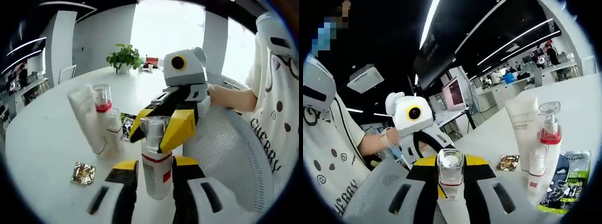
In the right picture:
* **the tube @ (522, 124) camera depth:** 12 cm
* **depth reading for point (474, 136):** 51 cm
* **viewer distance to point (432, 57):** 65 cm
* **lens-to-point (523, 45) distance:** 311 cm
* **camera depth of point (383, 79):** 233 cm
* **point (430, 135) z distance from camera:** 18 cm
